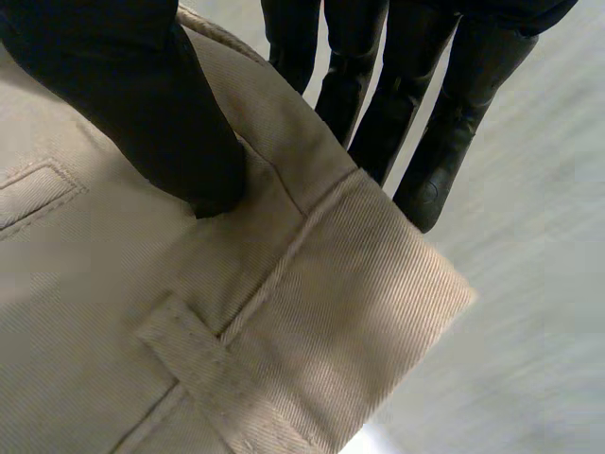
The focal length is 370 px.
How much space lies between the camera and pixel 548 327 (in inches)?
16.22

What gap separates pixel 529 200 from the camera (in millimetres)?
433

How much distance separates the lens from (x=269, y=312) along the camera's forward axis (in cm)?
9.9

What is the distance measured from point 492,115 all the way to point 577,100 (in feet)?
0.289

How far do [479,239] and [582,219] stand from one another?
0.107m

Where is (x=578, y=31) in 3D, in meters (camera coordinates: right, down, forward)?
(0.325, -0.224, 0.431)

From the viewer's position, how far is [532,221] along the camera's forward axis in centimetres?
42.9

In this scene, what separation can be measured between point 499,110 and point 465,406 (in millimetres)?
360

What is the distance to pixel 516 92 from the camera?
0.451 m

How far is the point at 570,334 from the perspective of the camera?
403 millimetres

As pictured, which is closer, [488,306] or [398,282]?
[398,282]

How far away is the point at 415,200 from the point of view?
113 millimetres

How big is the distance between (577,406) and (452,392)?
0.406ft

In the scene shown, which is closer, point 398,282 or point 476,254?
point 398,282

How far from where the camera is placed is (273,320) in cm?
9.8

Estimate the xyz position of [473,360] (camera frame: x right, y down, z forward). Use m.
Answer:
(0.206, 0.162, 0.439)

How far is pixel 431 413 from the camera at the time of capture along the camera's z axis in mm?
451

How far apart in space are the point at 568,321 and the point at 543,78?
0.284m

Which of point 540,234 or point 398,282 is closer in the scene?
point 398,282

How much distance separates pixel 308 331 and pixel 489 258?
41.3cm

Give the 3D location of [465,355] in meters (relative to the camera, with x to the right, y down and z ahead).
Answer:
(0.199, 0.157, 0.443)
